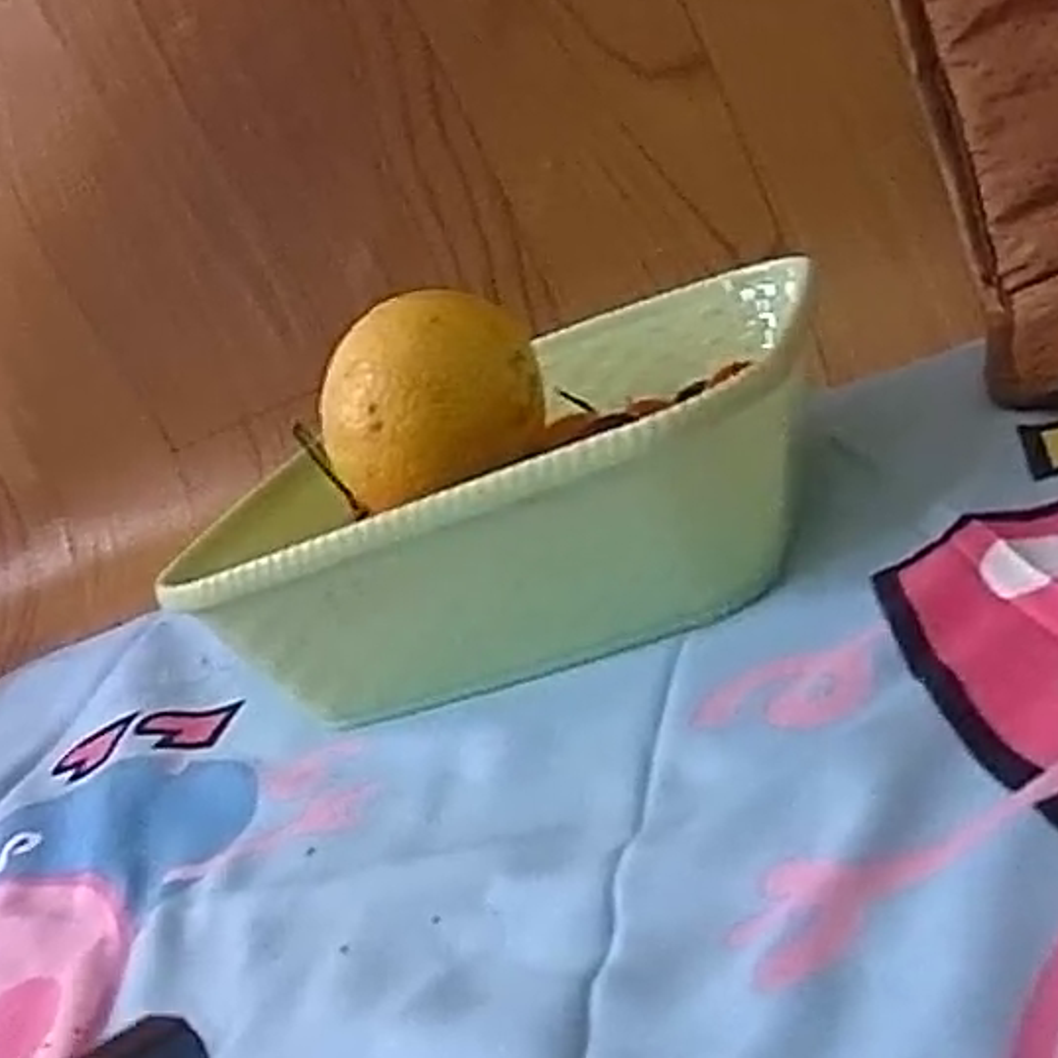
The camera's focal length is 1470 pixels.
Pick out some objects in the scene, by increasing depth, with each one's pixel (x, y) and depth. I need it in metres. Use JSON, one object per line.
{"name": "green plastic basket", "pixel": [638, 531], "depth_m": 0.327}
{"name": "orange fruit", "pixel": [427, 392], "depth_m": 0.376}

